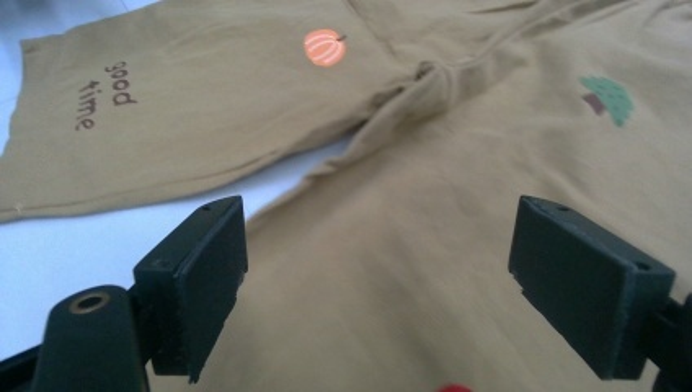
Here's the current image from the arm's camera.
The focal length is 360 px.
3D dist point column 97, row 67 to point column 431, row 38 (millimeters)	206
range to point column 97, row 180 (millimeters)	175
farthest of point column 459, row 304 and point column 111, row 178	point column 111, row 178
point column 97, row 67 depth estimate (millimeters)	214
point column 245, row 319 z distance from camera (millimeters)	141
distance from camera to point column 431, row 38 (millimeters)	220
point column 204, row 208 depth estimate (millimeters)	92
